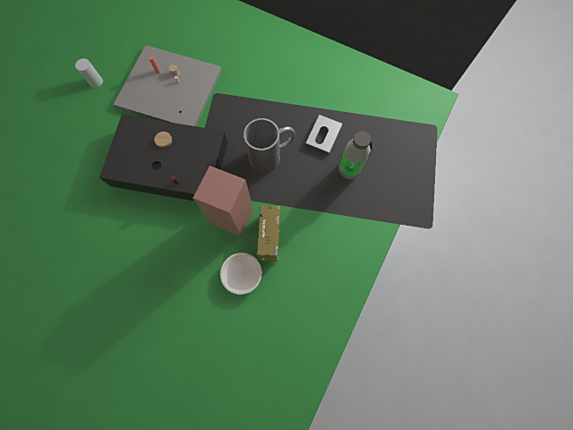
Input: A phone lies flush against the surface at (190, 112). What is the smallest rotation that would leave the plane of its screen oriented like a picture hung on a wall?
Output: 90 deg
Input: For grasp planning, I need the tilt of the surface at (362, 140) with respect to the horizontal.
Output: 1 deg
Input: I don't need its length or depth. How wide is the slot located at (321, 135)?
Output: 2.0 centimeters
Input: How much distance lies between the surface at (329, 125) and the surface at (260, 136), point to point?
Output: 15.8 centimeters
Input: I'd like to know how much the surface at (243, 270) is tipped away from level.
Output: 0 deg
